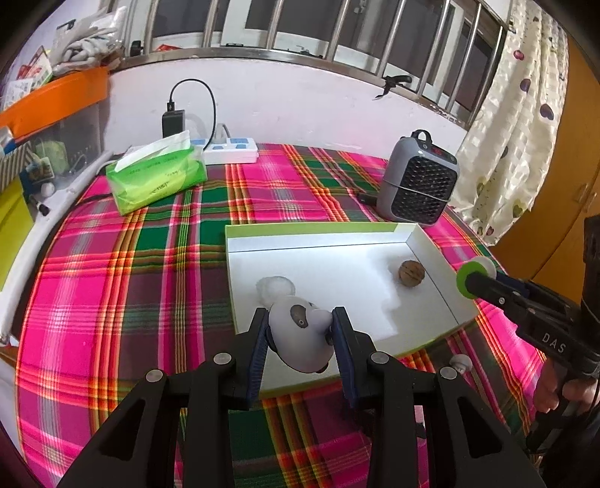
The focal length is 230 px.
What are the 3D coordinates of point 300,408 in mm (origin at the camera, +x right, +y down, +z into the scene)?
(1, 109, 139)

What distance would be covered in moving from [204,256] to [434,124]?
2.337 ft

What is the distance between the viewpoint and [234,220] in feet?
0.850

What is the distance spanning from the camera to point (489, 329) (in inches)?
8.72

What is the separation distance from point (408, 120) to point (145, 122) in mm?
676

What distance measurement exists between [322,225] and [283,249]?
0.158 ft

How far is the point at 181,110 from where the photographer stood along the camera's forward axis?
11.96 inches

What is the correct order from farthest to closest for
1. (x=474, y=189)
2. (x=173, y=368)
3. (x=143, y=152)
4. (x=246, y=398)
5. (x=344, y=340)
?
1. (x=474, y=189)
2. (x=143, y=152)
3. (x=173, y=368)
4. (x=344, y=340)
5. (x=246, y=398)

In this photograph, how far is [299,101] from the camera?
442 mm

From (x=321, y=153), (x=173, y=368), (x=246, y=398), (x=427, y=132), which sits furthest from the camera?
(x=321, y=153)

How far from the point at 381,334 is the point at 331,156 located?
423mm

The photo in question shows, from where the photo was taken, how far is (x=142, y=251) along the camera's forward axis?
0.664ft

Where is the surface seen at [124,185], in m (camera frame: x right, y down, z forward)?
(-0.221, -0.088, 0.220)

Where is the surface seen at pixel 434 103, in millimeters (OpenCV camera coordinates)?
(431, -490, 530)

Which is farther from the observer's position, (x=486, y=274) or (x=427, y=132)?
(x=427, y=132)

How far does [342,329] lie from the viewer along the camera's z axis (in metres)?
0.097

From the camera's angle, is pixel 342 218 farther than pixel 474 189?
No

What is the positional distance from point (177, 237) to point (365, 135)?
525 millimetres

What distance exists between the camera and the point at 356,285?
0.754 ft

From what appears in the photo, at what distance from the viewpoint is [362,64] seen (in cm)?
44.3

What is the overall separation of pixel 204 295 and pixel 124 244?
0.394ft

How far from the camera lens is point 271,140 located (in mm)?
499
